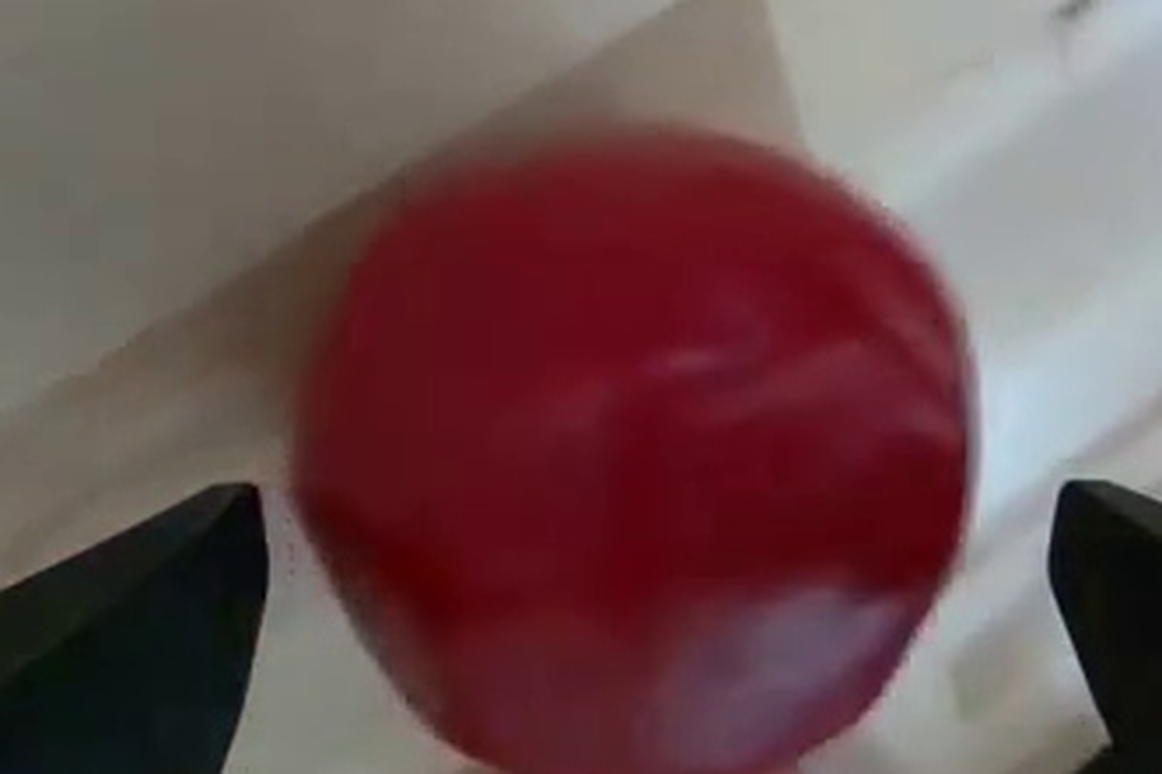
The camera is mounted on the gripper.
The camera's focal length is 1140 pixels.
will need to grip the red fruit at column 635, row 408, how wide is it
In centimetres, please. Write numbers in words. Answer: Six centimetres.
